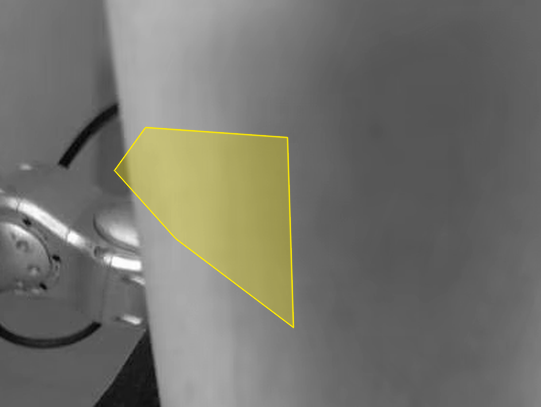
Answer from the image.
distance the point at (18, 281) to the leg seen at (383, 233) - 26.5 cm
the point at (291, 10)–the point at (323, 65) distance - 0.5 cm
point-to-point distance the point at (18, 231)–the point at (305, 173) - 24.9 cm
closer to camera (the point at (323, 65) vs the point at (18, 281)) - The point at (323, 65)
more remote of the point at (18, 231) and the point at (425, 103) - The point at (18, 231)
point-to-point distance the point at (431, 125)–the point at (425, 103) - 0.2 cm
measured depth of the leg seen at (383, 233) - 4.6 cm
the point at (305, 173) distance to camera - 4.5 cm
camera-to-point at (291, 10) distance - 4.2 cm
